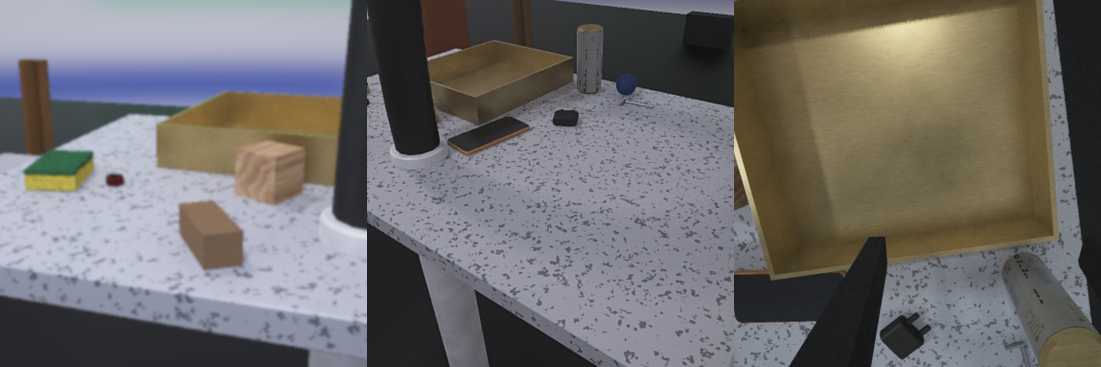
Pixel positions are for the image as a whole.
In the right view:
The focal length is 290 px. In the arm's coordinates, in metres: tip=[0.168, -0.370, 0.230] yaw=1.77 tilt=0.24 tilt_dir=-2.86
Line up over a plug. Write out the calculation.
Plug: pixel (904, 336)
Where the gripper would land: (953, 169)
Error right in the image ~ -0.057 m
Error up in the image ~ -0.201 m
Image right, in the arm's axes = (cos(yaw), sin(yaw)) = (cos(1.77), sin(1.77)) = (-0.198, 0.980)
Image up, in the arm's axes = (-sin(yaw), cos(yaw)) = (-0.980, -0.198)
Move = error right * image right + error up * image up = -0.057 * (-0.198, 0.980) + (-0.201) * (-0.980, -0.198) = (0.208, -0.016) m
Target = tip + move = (0.168, -0.370) + (0.208, -0.016) = (0.376, -0.386) m
Distance to move = sqrt(0.208**2 + (-0.016)**2) = 0.209 m
Lined up before the move (within 0.02 m)? 0.209 >= 0.02, so no
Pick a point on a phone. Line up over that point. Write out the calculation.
Phone: pixel (781, 296)
Where the gripper would land: (953, 169)
Error right in the image ~ -0.205 m
Error up in the image ~ -0.153 m
Image right, in the arm's axes = (cos(yaw), sin(yaw)) = (cos(1.77), sin(1.77)) = (-0.198, 0.980)
Image up, in the arm's axes = (-sin(yaw), cos(yaw)) = (-0.980, -0.198)
Move = error right * image right + error up * image up = -0.205 * (-0.198, 0.980) + (-0.153) * (-0.980, -0.198) = (0.191, -0.171) m
Target = tip + move = (0.168, -0.370) + (0.191, -0.171) = (0.359, -0.541) m
Distance to move = sqrt(0.191**2 + (-0.171)**2) = 0.256 m
Lined up before the move (within 0.02 m)? 0.256 >= 0.02, so no
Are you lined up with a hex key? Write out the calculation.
Hex key: pixel (1024, 358)
Where the gripper would land: (953, 169)
Error right in the image ~ 0.094 m
Error up in the image ~ -0.245 m
Image right, in the arm's axes = (cos(yaw), sin(yaw)) = (cos(1.77), sin(1.77)) = (-0.198, 0.980)
Image up, in the arm's axes = (-sin(yaw), cos(yaw)) = (-0.980, -0.198)
Move = error right * image right + error up * image up = 0.094 * (-0.198, 0.980) + (-0.245) * (-0.980, -0.198) = (0.221, 0.141) m
Target = tip + move = (0.168, -0.370) + (0.221, 0.141) = (0.389, -0.229) m
Distance to move = sqrt(0.221**2 + 0.141**2) = 0.262 m
Lined up (within 0.02 m)? 0.262 >= 0.02, so no
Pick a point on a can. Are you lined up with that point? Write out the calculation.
Can: pixel (1054, 323)
Where the gripper would land: (953, 169)
Error right in the image ~ 0.073 m
Error up in the image ~ -0.103 m
Image right, in the arm's axes = (cos(yaw), sin(yaw)) = (cos(1.77), sin(1.77)) = (-0.198, 0.980)
Image up, in the arm's axes = (-sin(yaw), cos(yaw)) = (-0.980, -0.198)
Move = error right * image right + error up * image up = 0.073 * (-0.198, 0.980) + (-0.103) * (-0.980, -0.198) = (0.086, 0.092) m
Target = tip + move = (0.168, -0.370) + (0.086, 0.092) = (0.254, -0.278) m
Distance to move = sqrt(0.086**2 + 0.092**2) = 0.126 m
Lined up (within 0.02 m)? 0.126 >= 0.02, so no
